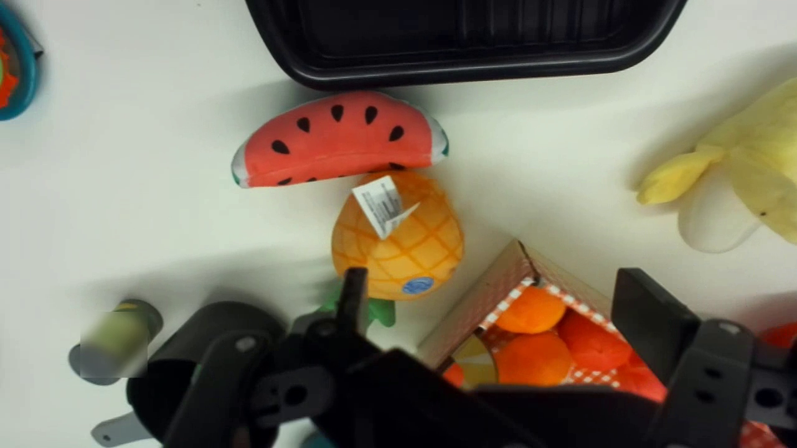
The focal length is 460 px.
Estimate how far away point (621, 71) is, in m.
0.293
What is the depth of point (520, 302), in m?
0.315
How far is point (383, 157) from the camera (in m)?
0.286
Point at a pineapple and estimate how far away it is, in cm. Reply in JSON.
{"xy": [399, 248], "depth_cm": 26.2}
